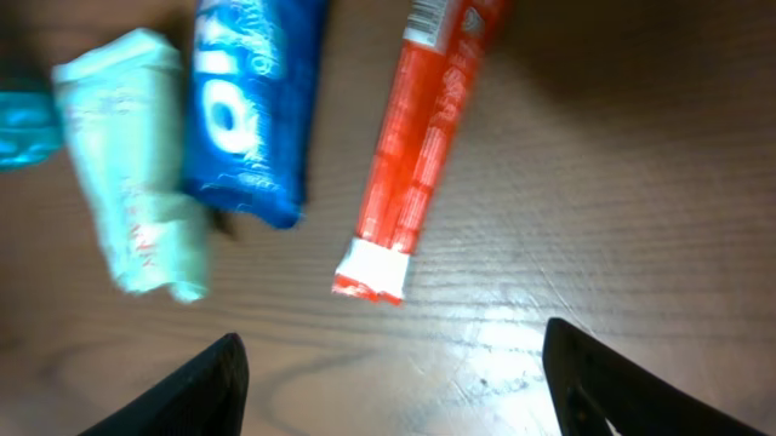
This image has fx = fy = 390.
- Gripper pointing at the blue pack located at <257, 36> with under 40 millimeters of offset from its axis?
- No
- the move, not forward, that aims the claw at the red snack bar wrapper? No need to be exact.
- 24 millimeters to the right, then 75 millimeters up
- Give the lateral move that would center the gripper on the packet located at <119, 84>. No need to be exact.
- 121 millimeters to the left
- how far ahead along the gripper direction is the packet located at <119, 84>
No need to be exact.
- 113 millimeters
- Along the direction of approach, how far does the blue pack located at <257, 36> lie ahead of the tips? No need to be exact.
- 84 millimeters
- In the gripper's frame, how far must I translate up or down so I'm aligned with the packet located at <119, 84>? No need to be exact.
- 52 millimeters up
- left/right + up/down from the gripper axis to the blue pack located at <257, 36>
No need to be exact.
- 46 millimeters to the left, then 71 millimeters up
